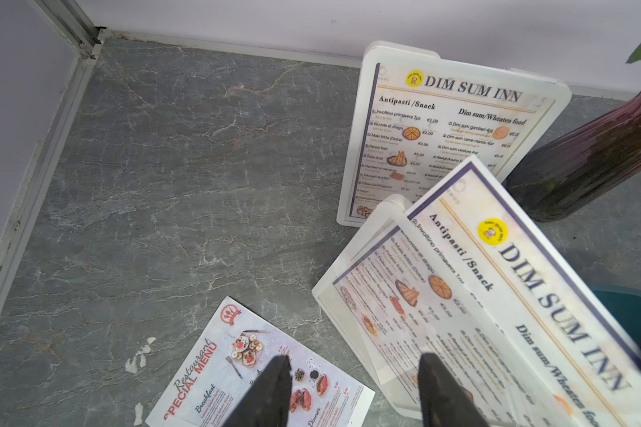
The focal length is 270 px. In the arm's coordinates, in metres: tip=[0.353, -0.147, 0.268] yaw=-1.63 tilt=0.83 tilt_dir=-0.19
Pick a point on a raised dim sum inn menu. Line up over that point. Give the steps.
Raised dim sum inn menu: at (544, 301)
Spot straight below the gripper: (319, 339)
Error right in the image ~ 0.099 m
Error up in the image ~ 0.024 m
Image right, in the arm's axes = (cos(yaw), sin(yaw)) = (cos(-1.63), sin(-1.63)) = (-0.059, -0.998)
Image up, in the arm's axes = (-sin(yaw), cos(yaw)) = (0.998, -0.059)
Move = error right * image right + error up * image up = 0.099 * (-0.059, -0.998) + 0.024 * (0.998, -0.059) = (0.018, -0.100) m
Target = tip + move = (0.353, -0.147) + (0.018, -0.100) = (0.371, -0.247) m
Length of the move = sqrt(0.018**2 + (-0.100)**2) = 0.102 m
Already lined up (within 0.02 m)? 0.102 >= 0.02, so no
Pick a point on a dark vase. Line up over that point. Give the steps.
Dark vase: at (586, 164)
Spot straight below the gripper: (319, 339)
Error right in the image ~ 0.306 m
Error up in the image ~ 0.181 m
Image right, in the arm's axes = (cos(yaw), sin(yaw)) = (cos(-1.63), sin(-1.63)) = (-0.059, -0.998)
Image up, in the arm's axes = (-sin(yaw), cos(yaw)) = (0.998, -0.059)
Move = error right * image right + error up * image up = 0.306 * (-0.059, -0.998) + 0.181 * (0.998, -0.059) = (0.163, -0.316) m
Target = tip + move = (0.353, -0.147) + (0.163, -0.316) = (0.516, -0.463) m
Length of the move = sqrt(0.163**2 + (-0.316)**2) = 0.356 m
Already lined up (within 0.02 m)? 0.356 >= 0.02, so no
